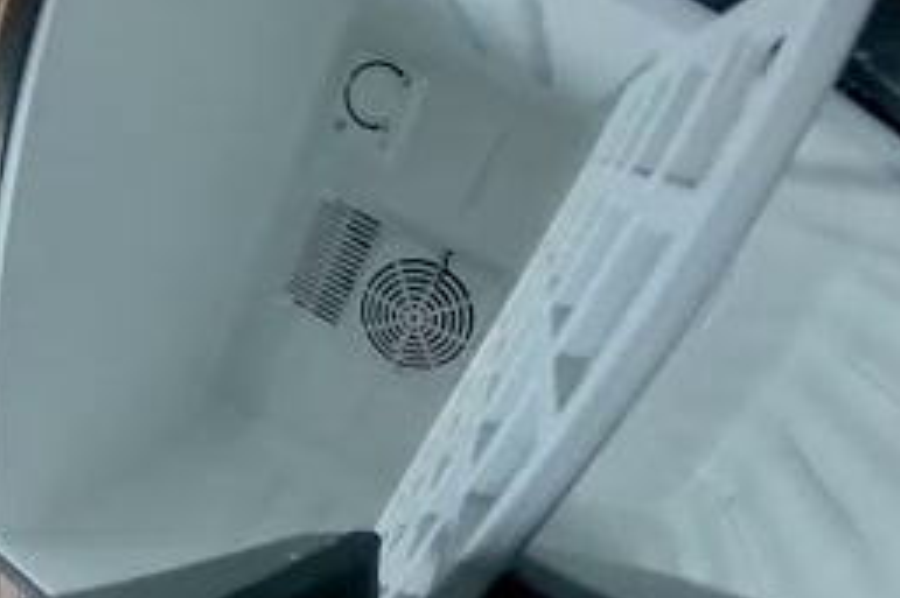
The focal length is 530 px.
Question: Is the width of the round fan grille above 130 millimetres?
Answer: No

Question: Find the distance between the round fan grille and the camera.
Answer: 359 millimetres

